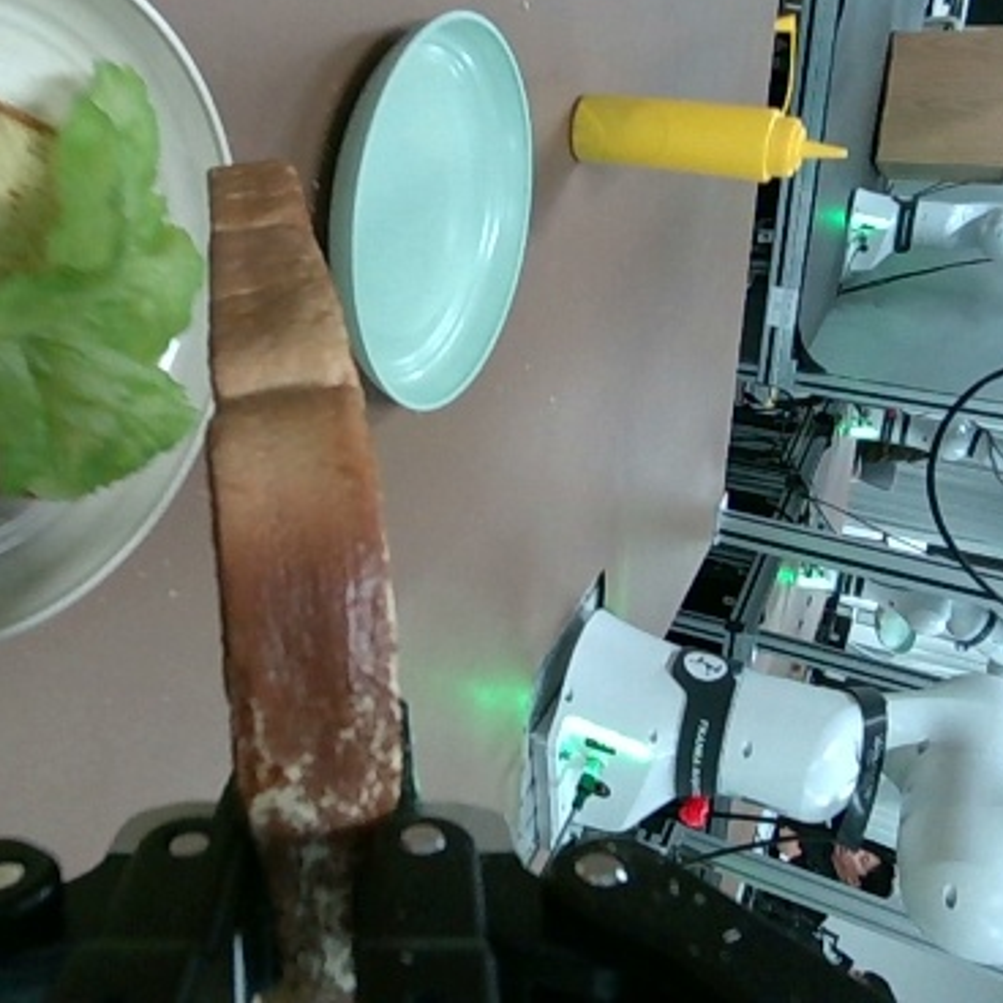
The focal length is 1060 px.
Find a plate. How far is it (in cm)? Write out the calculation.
Location: (431, 183)
Endpoints: (409, 406), (453, 13)
Span in pixels = √((453 − 409)² + (406 − 13)²) = 395 px
Physical span ≈ 19.5 cm
Depth = focal length × physical span ÷ span in pixels = 1060 × 19.5 ÷ 395 = 52.3 cm
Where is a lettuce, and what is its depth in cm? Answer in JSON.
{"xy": [39, 369], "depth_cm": 28.8}
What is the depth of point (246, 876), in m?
0.12
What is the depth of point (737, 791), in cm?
90.0
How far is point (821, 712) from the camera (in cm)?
88.3
